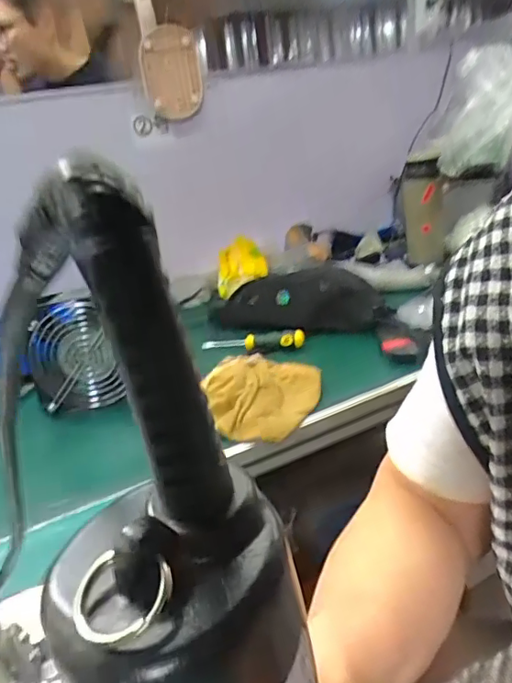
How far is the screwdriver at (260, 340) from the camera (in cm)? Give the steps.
Opposite edges: (201, 345), (305, 338)
Physical size parallel to the image plane ≈ 15.4 cm
Apparent size = √((305 - 201)² + (345 - 338)²) = 104 px
Focal length ≈ 530 px
Depth = focal length × physical size / apparent size = 530 × 15.4 / 104 = 78.5 cm
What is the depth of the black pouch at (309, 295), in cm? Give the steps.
Opposite edges: (209, 310), (387, 309)
Physical size parallel to the image plane ≈ 28.1 cm
Apparent size = √((387 - 209)² + (310 - 309)²) = 178 px
Depth = focal length × physical size / apparent size = 530 × 28.1 / 178 = 83.7 cm
